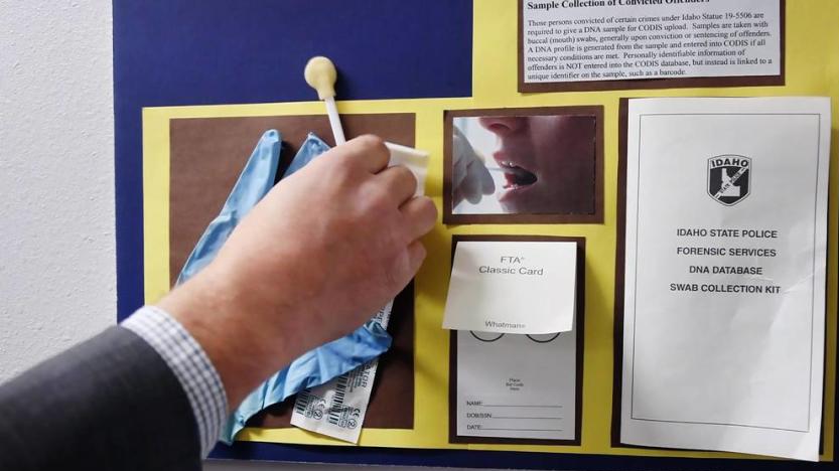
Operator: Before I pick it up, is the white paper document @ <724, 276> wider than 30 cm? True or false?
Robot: false
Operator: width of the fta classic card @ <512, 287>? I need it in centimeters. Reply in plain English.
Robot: A grasp on the fta classic card @ <512, 287> requires a jaw opening of about 8.4 cm.
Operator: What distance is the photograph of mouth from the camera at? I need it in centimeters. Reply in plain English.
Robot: The distance between the camera and the photograph of mouth comes out to 47.7 cm.
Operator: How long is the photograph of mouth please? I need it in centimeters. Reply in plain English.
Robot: Based on the photo, the length of the photograph of mouth is estimated at 10.6 cm.
